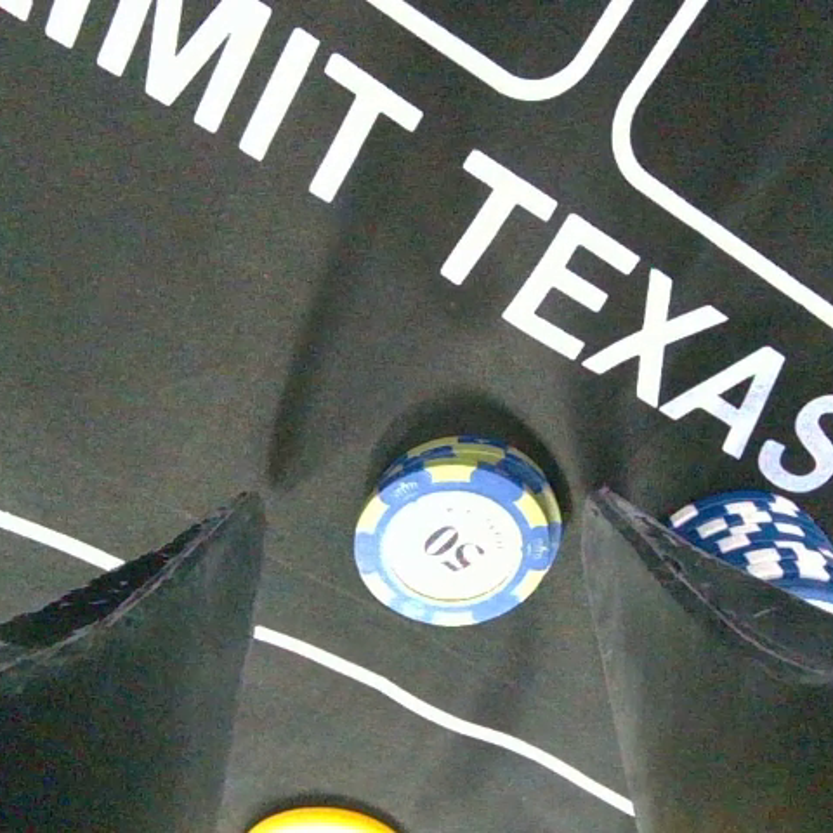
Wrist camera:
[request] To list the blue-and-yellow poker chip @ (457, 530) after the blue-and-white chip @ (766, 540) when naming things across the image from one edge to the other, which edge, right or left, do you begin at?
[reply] right
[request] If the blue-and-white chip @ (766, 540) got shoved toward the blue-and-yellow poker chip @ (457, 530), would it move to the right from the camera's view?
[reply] no
